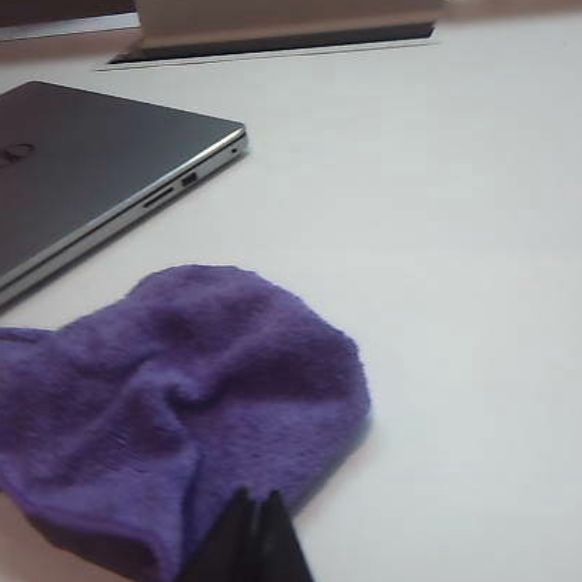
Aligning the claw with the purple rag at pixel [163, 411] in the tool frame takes 52mm to the left and 92mm down.
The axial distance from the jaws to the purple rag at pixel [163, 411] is 116mm.
